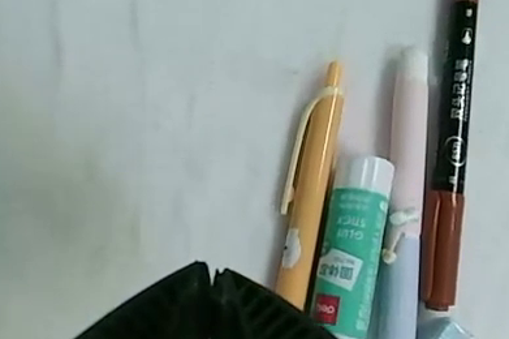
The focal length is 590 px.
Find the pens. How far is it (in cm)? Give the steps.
Position in the image: (309, 183)
Opposite edges: (286, 179), (330, 187)
Size in the image = sqrt((330 - 286)^2 + (187 - 179)^2) = 45 px
True size ≈ 1.8 cm
Distance = focal length * true size / size in the image = 590 * 1.8 / 45 = 23.6 cm
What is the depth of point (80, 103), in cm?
23.0
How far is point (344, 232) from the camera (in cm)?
22.5
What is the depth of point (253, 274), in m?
0.228
